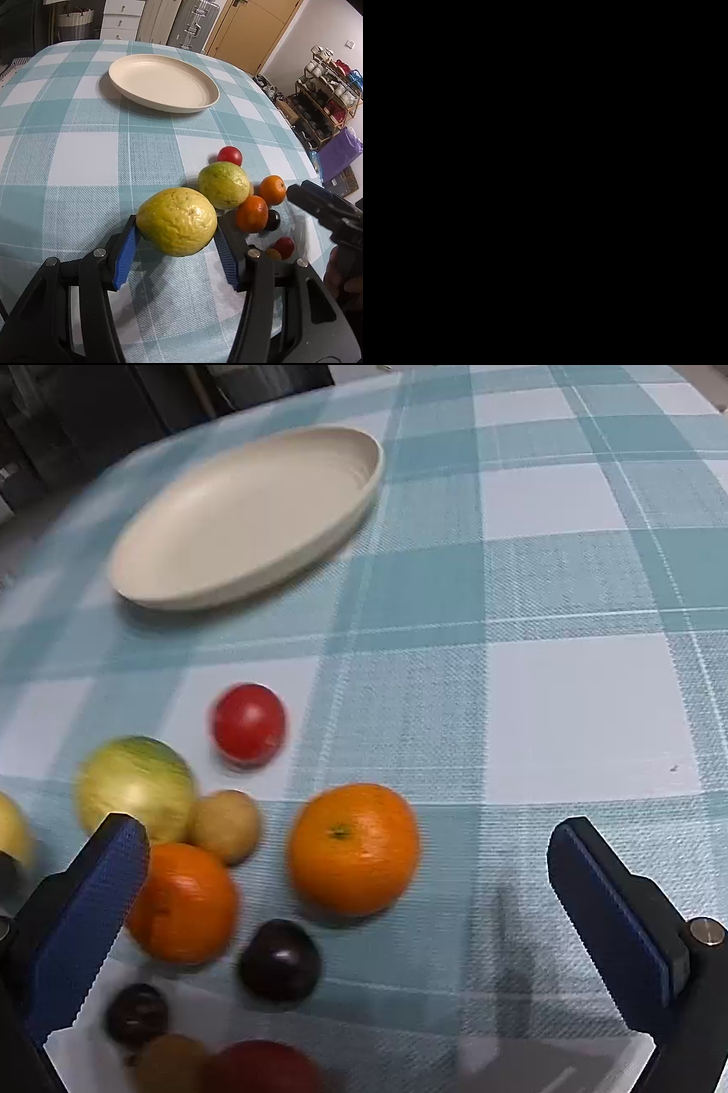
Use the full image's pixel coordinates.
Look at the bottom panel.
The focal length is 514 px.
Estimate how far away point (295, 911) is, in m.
0.159
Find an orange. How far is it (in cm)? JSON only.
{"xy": [353, 849], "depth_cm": 13.4}
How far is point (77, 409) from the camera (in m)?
1.782
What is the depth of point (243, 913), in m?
0.164
